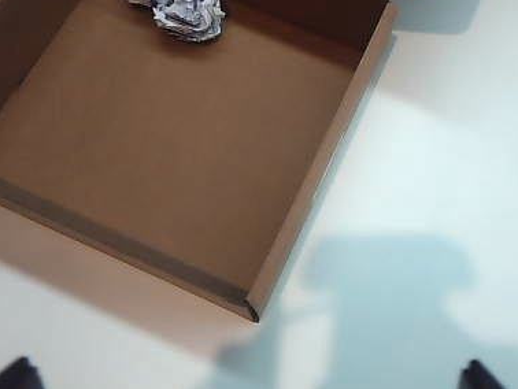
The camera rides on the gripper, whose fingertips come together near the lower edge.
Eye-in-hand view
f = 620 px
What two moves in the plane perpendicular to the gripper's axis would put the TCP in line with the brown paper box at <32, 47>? Left 0.171 m and down 0.072 m
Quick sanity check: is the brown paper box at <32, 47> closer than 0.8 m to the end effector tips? Yes
